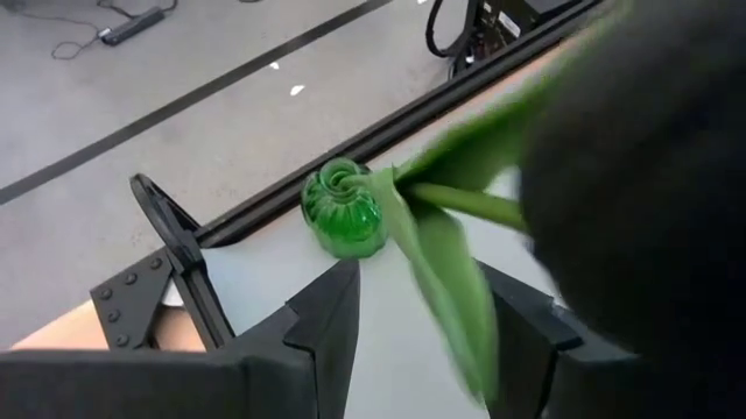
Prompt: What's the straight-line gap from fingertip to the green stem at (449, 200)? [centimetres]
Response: 4.1 centimetres

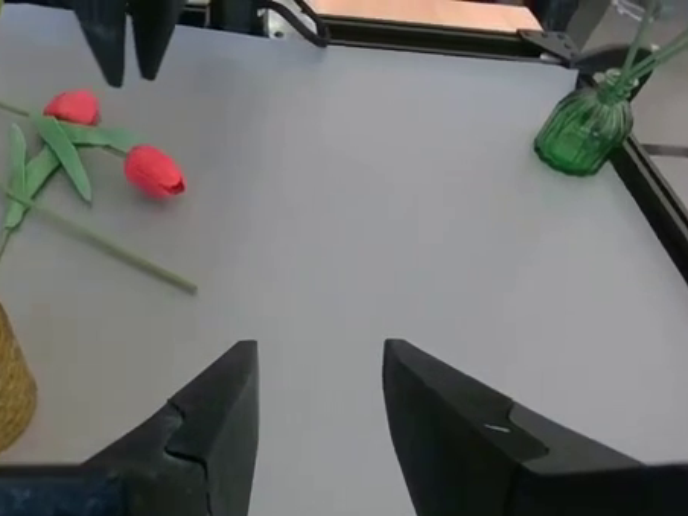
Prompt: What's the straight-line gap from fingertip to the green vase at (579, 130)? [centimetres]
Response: 43.1 centimetres

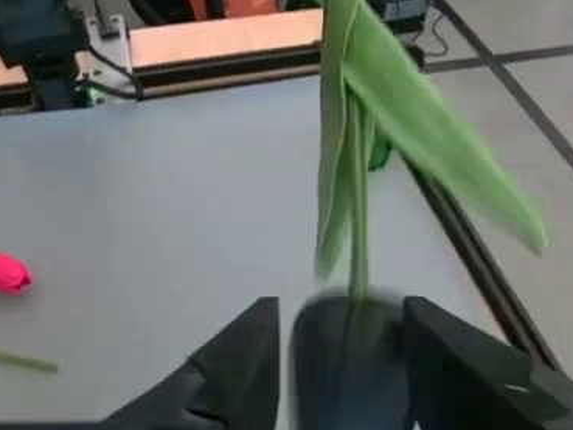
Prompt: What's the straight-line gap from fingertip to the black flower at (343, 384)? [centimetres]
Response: 2.9 centimetres

